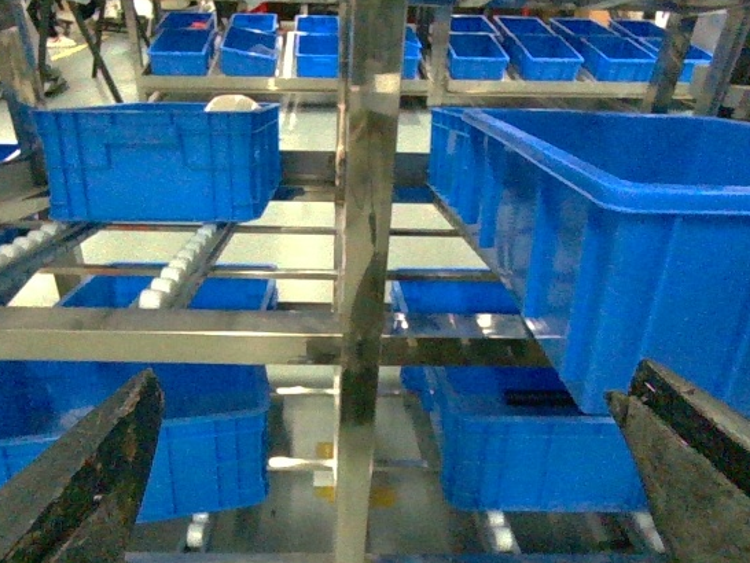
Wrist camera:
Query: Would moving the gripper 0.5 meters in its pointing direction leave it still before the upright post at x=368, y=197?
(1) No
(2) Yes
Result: (1)
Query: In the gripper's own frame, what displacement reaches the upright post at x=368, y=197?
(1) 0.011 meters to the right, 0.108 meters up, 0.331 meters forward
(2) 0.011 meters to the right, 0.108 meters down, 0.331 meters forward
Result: (2)
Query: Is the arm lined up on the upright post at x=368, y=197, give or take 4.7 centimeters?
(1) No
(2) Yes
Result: (1)
